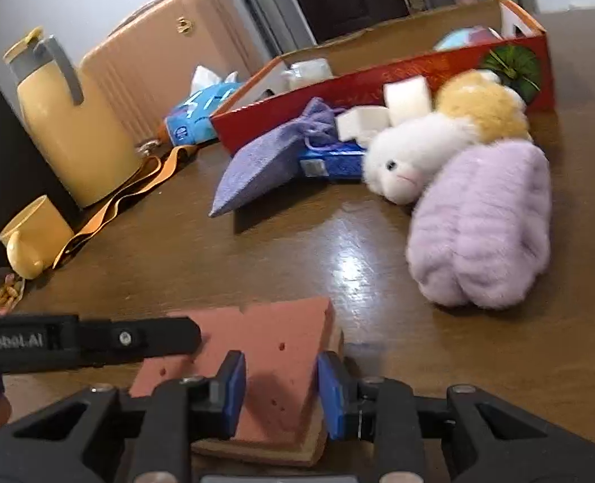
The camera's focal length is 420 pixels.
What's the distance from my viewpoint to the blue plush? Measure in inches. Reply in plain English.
I'd need a view that shows the blue plush, and this one doesn't.
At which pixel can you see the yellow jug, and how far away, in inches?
column 66, row 120, 22.2 in
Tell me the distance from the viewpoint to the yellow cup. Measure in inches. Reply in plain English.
18.8 in, roughly.
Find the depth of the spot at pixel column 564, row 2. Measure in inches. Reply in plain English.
Somewhere near 45.9 in.
